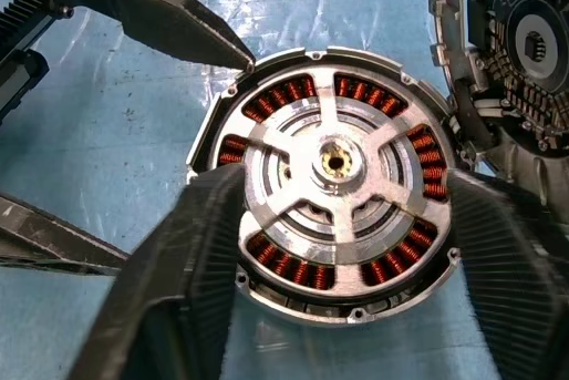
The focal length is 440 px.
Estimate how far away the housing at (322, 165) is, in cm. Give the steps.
Actual span ≈ 9.1 cm
Opposite edges: (278, 53), (383, 316)
Span in the image = √((383 − 278)² + (316 − 53)²) = 283 px
Depth = focal length × actual span / span in the image = 440 × 9.1 / 283 = 14.1 cm
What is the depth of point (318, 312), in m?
0.123
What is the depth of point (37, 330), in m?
0.144
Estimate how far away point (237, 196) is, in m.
0.091
